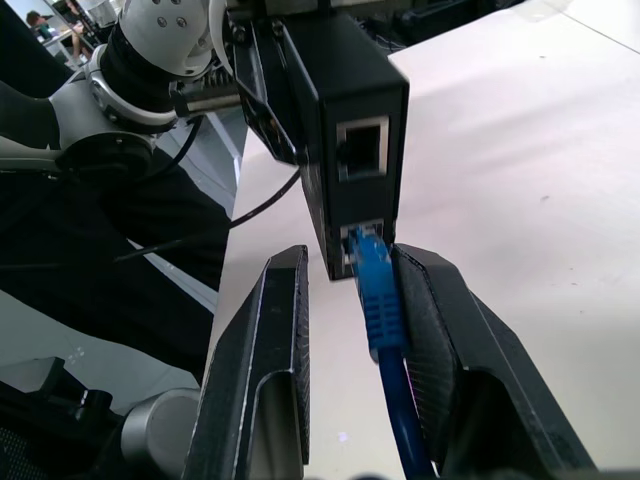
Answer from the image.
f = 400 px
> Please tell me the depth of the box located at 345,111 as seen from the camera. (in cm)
Looks like 8.5 cm.
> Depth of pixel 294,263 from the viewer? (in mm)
Estimated at 79 mm.
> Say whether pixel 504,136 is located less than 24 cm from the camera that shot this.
nope
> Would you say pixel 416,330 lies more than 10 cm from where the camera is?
nope
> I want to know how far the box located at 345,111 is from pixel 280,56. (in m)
It's about 0.036 m.
